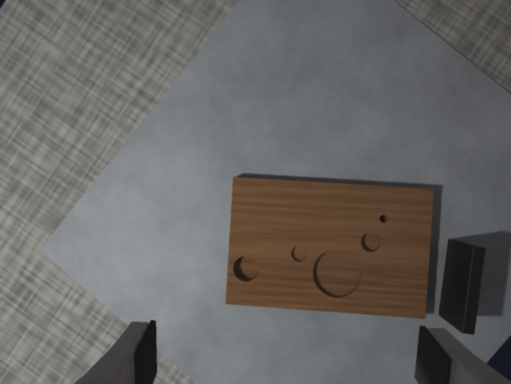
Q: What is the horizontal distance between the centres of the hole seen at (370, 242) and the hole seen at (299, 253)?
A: 7 centimeters
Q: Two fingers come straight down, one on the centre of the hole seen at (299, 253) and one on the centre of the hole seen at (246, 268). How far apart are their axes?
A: 6 centimeters
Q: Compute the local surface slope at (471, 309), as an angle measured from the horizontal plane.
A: 0°
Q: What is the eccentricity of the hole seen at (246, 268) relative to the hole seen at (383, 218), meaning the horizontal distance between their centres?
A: 15 centimeters
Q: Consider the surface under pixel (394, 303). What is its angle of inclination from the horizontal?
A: 0°
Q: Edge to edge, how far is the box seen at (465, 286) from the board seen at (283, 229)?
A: 2 centimeters
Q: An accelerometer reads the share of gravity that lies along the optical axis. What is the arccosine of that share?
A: 3°
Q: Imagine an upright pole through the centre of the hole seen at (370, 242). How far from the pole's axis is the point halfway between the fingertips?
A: 9 centimeters
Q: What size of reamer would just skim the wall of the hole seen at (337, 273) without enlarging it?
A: 5 centimeters
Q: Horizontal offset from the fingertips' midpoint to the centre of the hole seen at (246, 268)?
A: 5 centimeters
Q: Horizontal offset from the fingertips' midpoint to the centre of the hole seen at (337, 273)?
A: 7 centimeters
